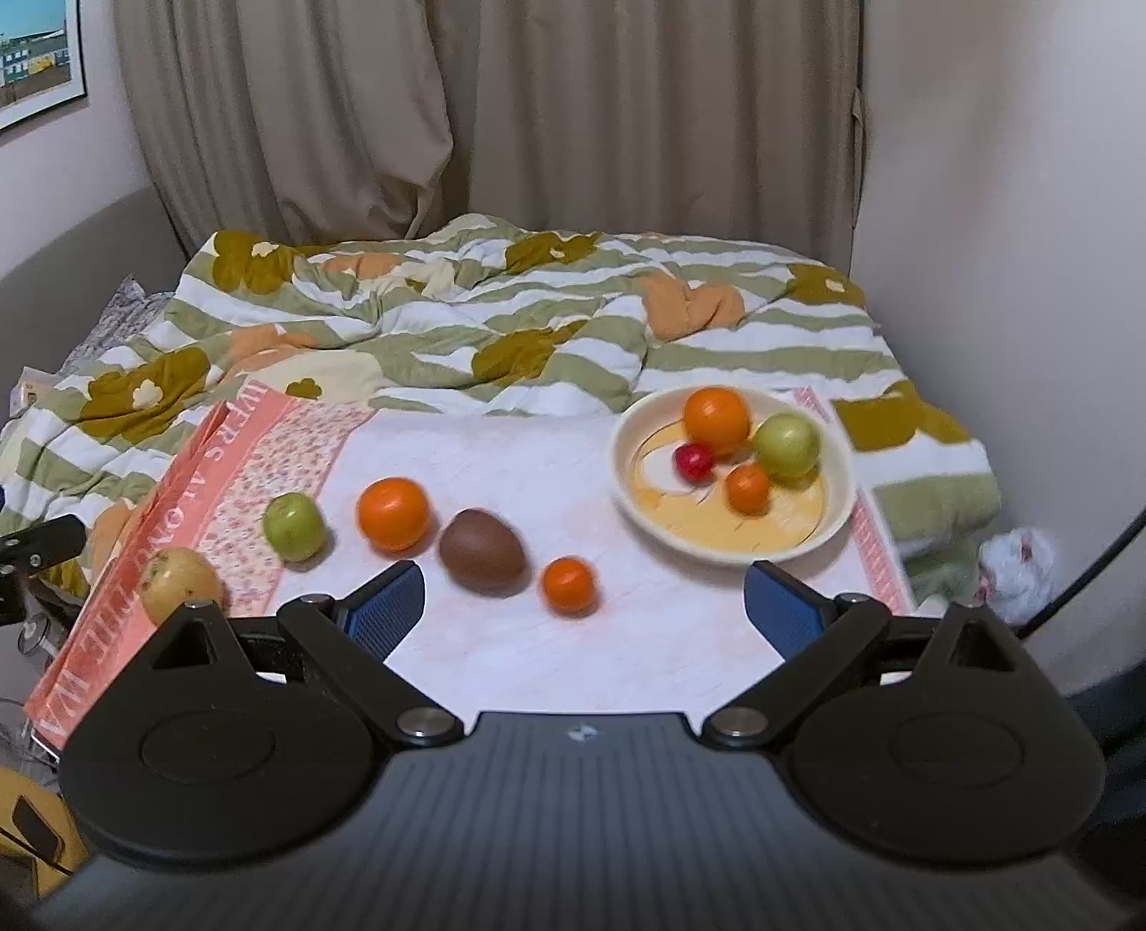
If the yellow fruit @ x=180, y=584 were shoved sideways into the small tangerine @ x=568, y=584, which side of the yellow fruit @ x=180, y=584 would take the hit, right or left, as the camera sees it?
[A] left
[B] right
[B]
If someone accidentally deleted half the image and the green apple survived, which half went, left or right?
[A] left
[B] right
[B]
If every pixel's x were replaced by width minus x, which side would the green apple land on, right or left?
[A] right
[B] left
[A]
Were the wrist camera rolled upside down about its lens axis, would the brown kiwi show up to the right or left of the yellow fruit @ x=180, y=584?
[A] right
[B] left
[B]
Which half of a non-mirrored copy of this photo contains the part of the cream bowl @ x=839, y=513, right or left?
[A] right
[B] left
[A]
